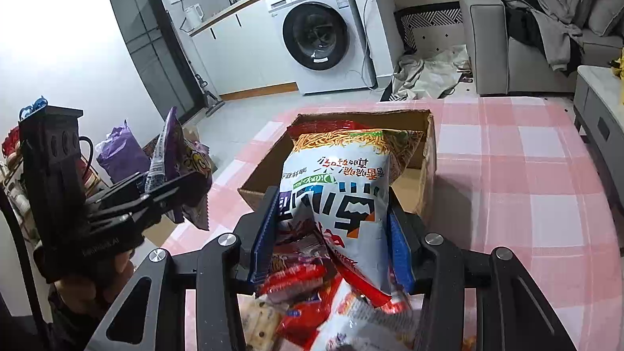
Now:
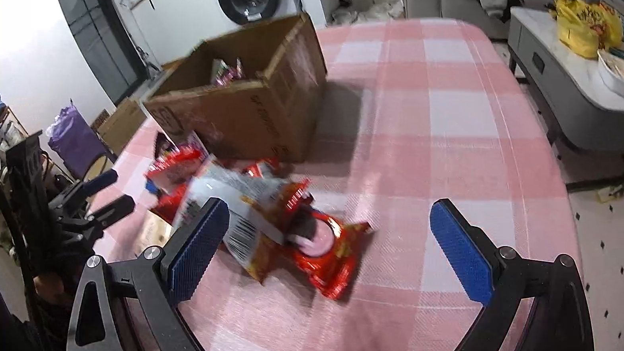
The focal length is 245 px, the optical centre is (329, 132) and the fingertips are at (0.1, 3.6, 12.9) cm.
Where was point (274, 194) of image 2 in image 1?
[419, 325]
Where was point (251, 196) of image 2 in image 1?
[404, 333]
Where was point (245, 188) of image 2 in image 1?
[397, 327]
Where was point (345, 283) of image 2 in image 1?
out of view
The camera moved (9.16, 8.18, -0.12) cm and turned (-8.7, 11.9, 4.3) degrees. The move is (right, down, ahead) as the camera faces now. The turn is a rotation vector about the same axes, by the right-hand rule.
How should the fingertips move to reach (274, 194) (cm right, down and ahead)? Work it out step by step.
Same point in image 1: (419, 325)
Lens distortion: too large to triangulate
Depth: about 18.5 cm
Right of the camera: about -4.3 cm
Down from the camera: about 4.9 cm
From the fingertips = (right, down, depth) - fingertips = (-4.3, 4.9, 18.5) - (0.1, 3.6, 12.9) = (-4.4, 1.3, 5.6) cm
Between the fingers? no
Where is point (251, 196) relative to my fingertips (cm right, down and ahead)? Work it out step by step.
Same point in image 1: (404, 333)
Lens distortion: too large to triangulate
Depth: about 17.2 cm
Right of the camera: about -5.8 cm
Down from the camera: about 4.8 cm
From the fingertips = (right, down, depth) - fingertips = (-5.8, 4.8, 17.2) - (0.1, 3.6, 12.9) = (-5.9, 1.2, 4.3) cm
Between the fingers? no
